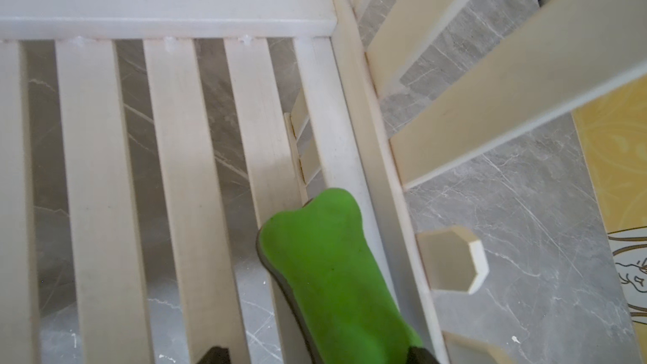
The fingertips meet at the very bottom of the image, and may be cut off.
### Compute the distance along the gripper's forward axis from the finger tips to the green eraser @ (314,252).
1.9 cm

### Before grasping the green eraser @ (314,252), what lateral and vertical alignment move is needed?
right 0.1 cm, up 2.9 cm

